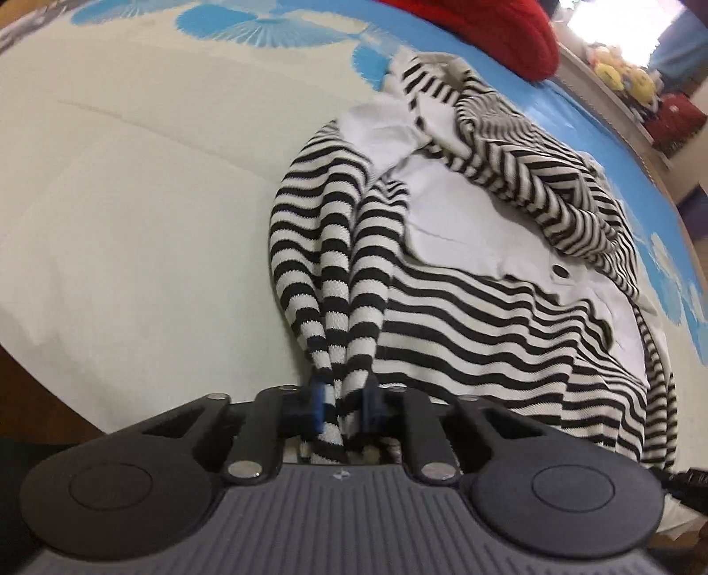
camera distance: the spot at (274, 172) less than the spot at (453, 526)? no
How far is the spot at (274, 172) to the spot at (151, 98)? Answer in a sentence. As the crow flies, the spot at (274, 172) to the spot at (151, 98) is 17.7 cm.
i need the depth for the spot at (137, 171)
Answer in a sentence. The camera sees the spot at (137, 171) at a depth of 22.1 cm.
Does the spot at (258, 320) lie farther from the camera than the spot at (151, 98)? no
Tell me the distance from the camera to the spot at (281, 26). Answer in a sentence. The image puts the spot at (281, 26) at a depth of 39.6 cm.
